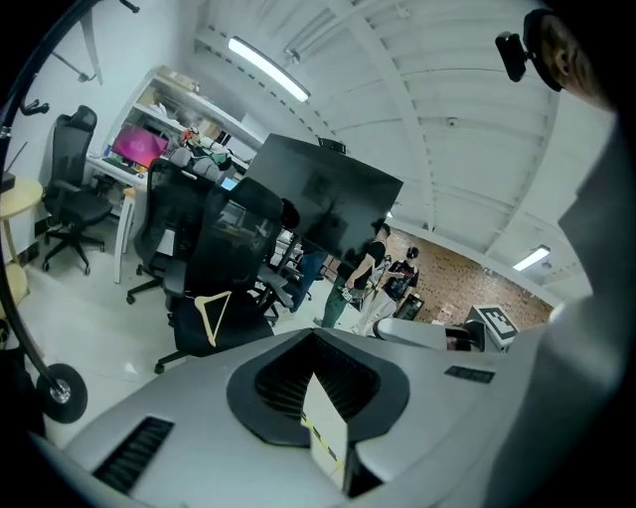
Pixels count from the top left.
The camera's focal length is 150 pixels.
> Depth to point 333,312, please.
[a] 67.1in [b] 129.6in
[a] 67.1in
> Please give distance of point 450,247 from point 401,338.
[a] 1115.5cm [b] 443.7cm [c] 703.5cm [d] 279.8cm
[b] 443.7cm
